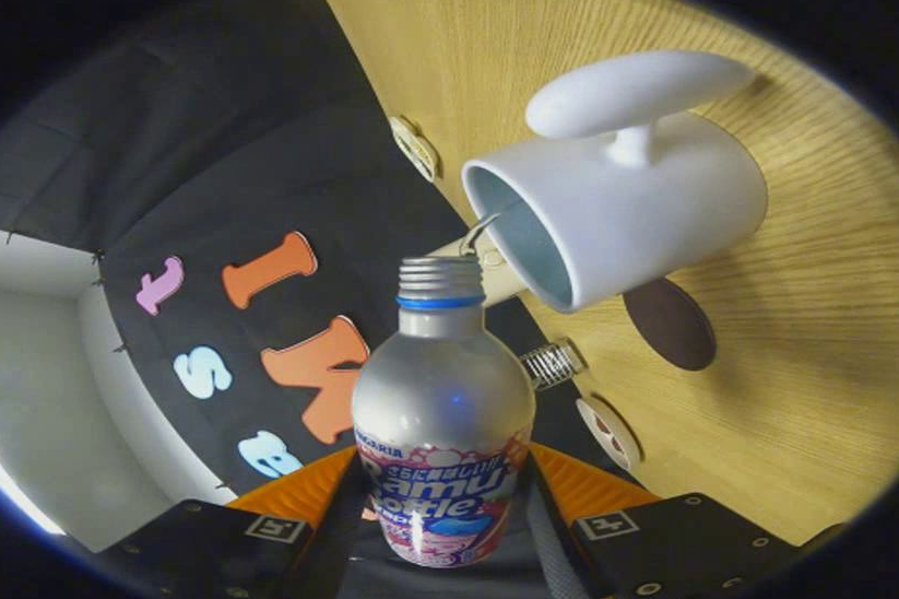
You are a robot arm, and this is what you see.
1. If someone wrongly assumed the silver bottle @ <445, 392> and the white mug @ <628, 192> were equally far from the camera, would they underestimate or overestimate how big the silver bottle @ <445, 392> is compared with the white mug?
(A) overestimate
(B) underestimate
B
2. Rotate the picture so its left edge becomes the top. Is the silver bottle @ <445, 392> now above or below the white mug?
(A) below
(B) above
B
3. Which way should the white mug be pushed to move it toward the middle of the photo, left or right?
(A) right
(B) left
B
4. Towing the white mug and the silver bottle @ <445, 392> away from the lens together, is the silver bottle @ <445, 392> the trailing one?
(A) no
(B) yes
A
